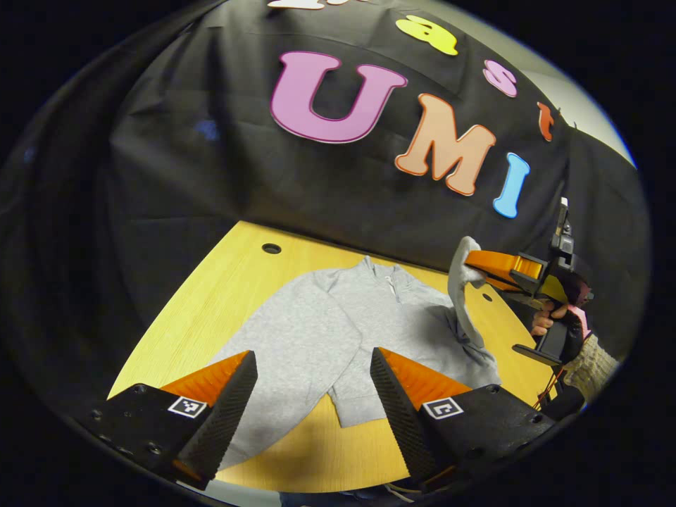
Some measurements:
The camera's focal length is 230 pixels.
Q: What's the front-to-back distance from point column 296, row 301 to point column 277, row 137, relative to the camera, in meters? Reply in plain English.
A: 0.085 metres.
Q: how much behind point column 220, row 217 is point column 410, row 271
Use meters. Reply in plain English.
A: Roughly 0.121 metres farther from the camera.
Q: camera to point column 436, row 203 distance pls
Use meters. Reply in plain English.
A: I'd estimate 0.634 metres.
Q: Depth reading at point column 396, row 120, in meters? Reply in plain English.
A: Close to 0.486 metres.
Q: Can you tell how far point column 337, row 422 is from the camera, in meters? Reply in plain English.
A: Somewhere near 0.214 metres.
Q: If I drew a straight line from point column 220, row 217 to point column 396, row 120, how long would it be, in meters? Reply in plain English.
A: About 0.587 metres.
